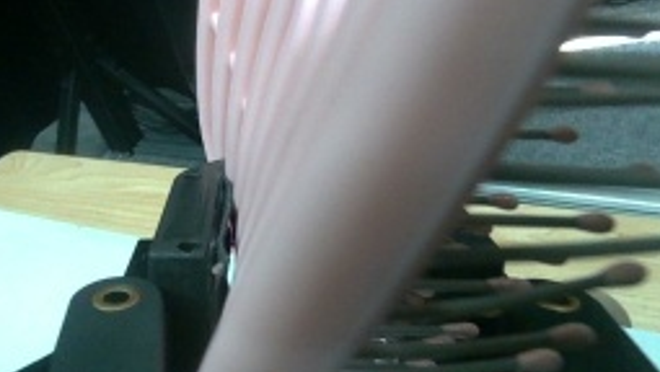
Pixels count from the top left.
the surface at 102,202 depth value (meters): 0.477
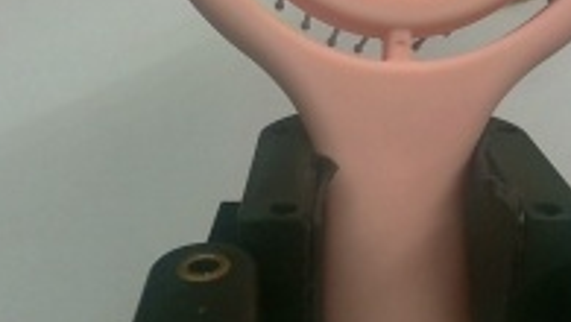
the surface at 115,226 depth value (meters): 0.246
